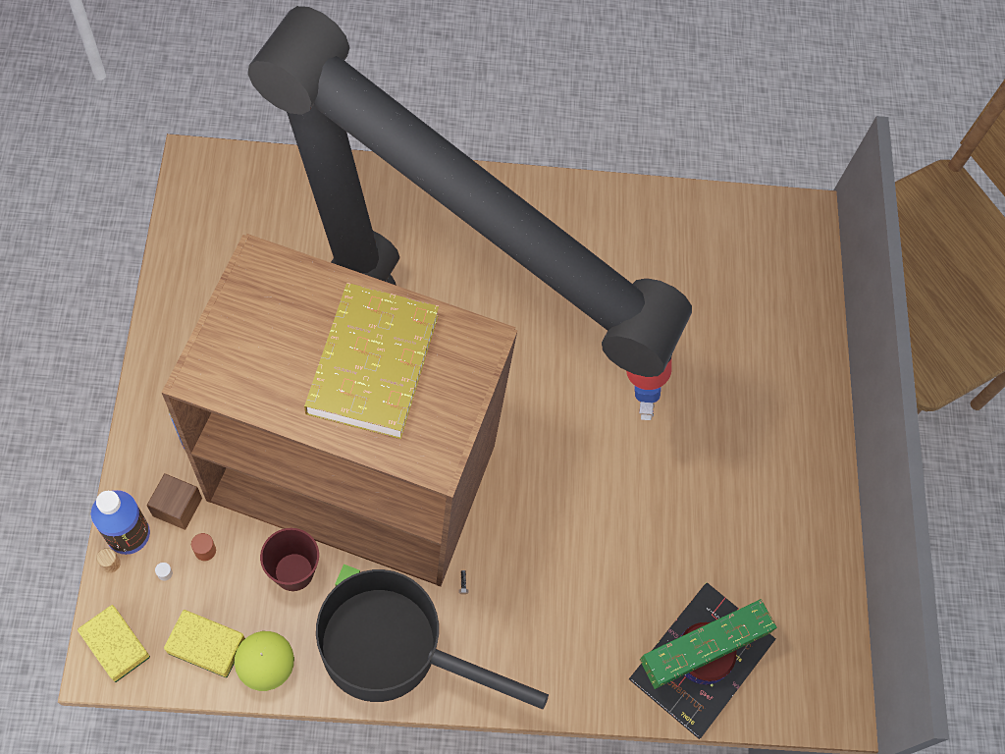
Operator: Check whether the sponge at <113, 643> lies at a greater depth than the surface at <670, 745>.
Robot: no
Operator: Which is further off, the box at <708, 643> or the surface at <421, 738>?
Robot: the surface at <421, 738>
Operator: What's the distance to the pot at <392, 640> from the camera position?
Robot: 183 centimeters
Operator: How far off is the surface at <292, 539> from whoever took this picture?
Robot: 183 centimeters
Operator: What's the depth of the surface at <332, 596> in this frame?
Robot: 177 centimeters
